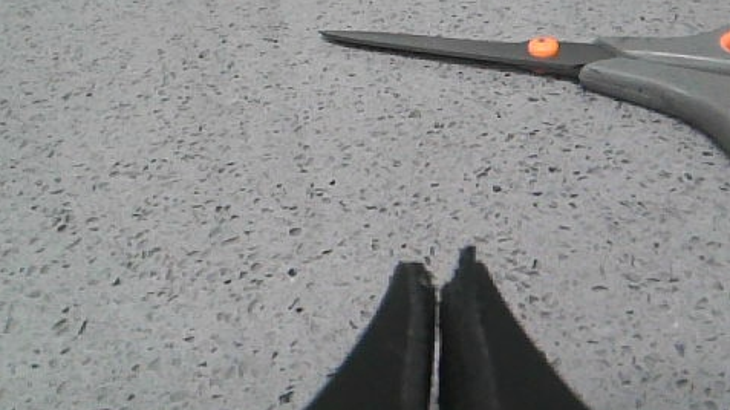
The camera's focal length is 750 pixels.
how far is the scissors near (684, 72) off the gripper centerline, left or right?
For the scissors near (684, 72): 76 mm to the right.
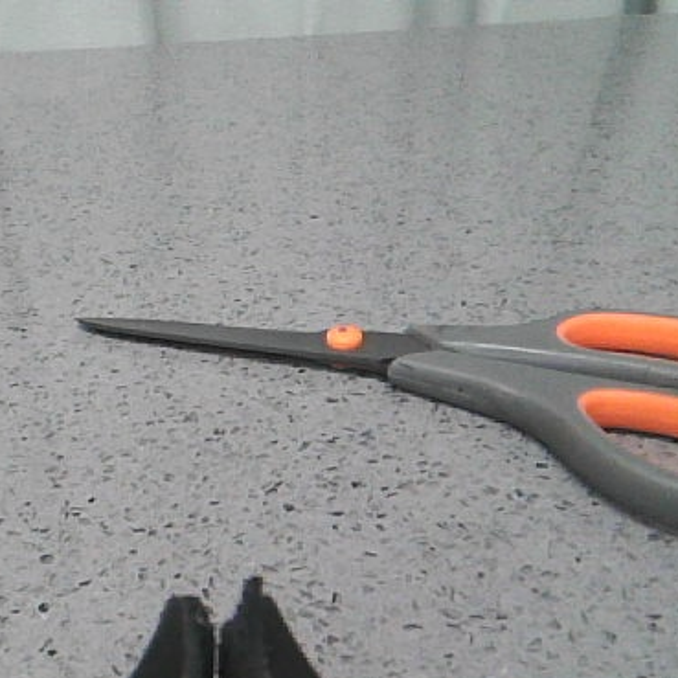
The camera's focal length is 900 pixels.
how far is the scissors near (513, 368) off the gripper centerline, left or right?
For the scissors near (513, 368): 77 mm to the right.
